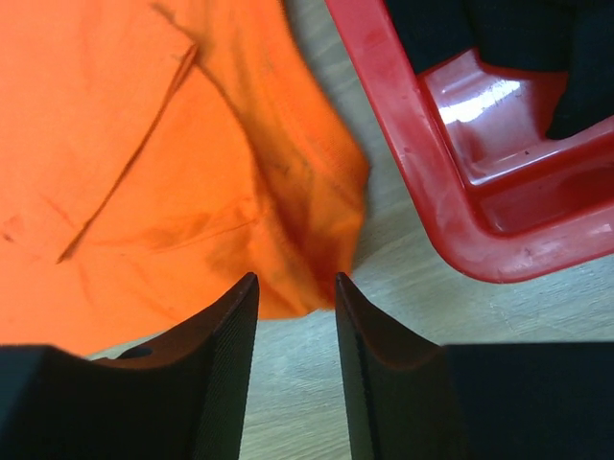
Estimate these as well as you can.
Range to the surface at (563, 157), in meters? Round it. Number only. 0.16
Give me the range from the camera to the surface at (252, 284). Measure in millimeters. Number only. 134
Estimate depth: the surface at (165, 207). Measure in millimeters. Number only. 224
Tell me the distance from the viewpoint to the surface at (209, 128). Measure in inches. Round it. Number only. 8
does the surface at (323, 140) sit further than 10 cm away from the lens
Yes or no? Yes.
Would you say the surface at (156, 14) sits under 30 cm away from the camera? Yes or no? Yes.
